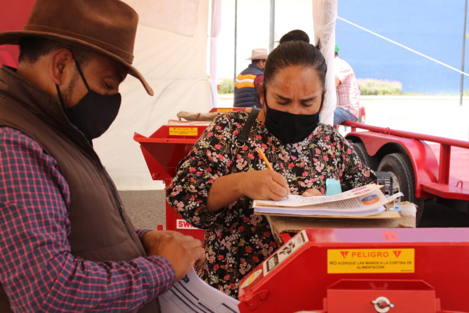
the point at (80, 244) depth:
1.3 metres
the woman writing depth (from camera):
1.6 metres
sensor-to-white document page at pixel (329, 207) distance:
1.5 metres
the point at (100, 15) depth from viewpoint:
1.3 metres
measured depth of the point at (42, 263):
1.2 metres
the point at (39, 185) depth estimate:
1.2 metres
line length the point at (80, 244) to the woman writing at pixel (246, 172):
0.5 metres
